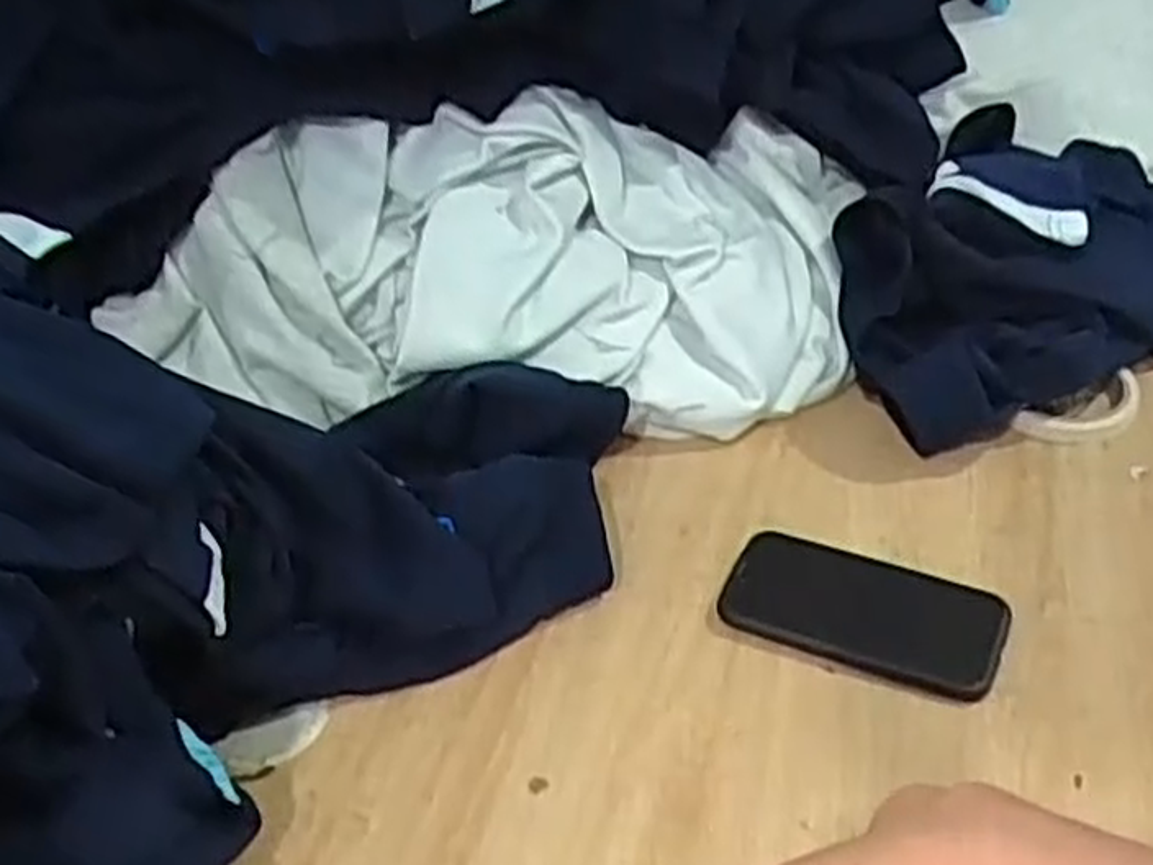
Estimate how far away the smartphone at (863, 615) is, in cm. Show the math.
Edges: (729, 575), (1001, 654)
Real span across the line of sight ≈ 16.2 cm
Span in pixels = √((1001 - 729)² + (654 - 575)²) = 283 px
Focal length ≈ 1210 px
Depth = focal length × real span / span in pixels = 1210 × 16.2 / 283 = 69.3 cm
